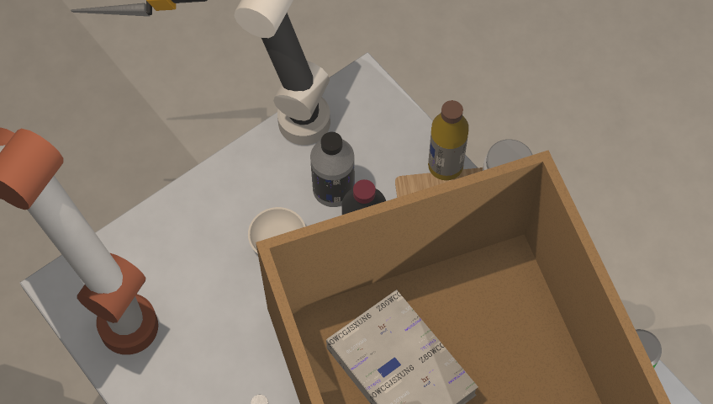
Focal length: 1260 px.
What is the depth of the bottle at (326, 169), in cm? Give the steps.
Actual size ≈ 6.1 cm
Opposite edges: (311, 169), (354, 169)
Size in the image = 354 - 311 = 43 px
Depth = focal length * actual size / size in the image = 1260 * 6.1 / 43 = 178.7 cm
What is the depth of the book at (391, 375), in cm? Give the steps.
Actual size ≈ 12.7 cm
Opposite edges: (366, 396), (437, 337)
Size in the image = sqrt((437 - 366)^2 + (396 - 337)^2) = 92 px
Depth = focal length * actual size / size in the image = 1260 * 12.7 / 92 = 173.9 cm
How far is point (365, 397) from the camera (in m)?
1.72
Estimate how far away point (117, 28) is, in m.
3.06
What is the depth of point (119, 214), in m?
2.83
